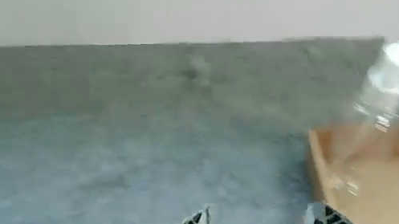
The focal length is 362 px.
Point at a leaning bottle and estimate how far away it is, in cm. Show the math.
Position in the image: (379, 92)
Endpoints: (349, 103), (394, 126)
Size in pixels = sqrt((394 - 349)^2 + (126 - 103)^2) = 51 px
True size ≈ 3.4 cm
Depth = focal length * true size / size in pixels = 362 * 3.4 / 51 = 24.1 cm
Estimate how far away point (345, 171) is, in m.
0.331
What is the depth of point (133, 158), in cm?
34.0
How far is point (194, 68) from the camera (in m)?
0.414
